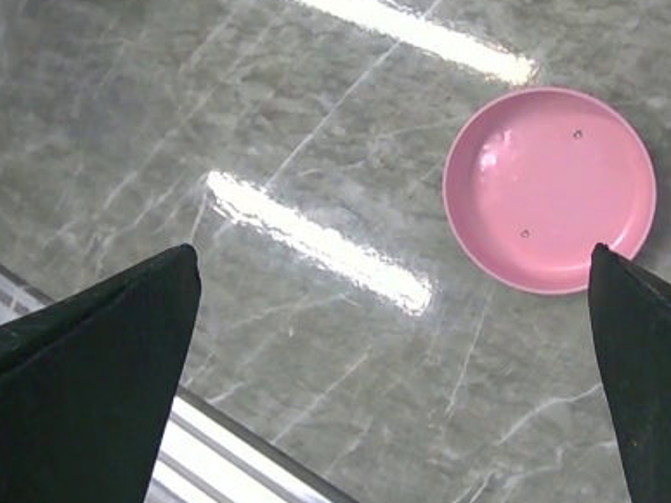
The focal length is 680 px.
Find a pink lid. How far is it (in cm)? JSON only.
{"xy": [548, 177], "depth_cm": 38.1}
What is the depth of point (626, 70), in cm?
38.1
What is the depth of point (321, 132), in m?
0.440
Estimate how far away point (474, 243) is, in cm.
38.6
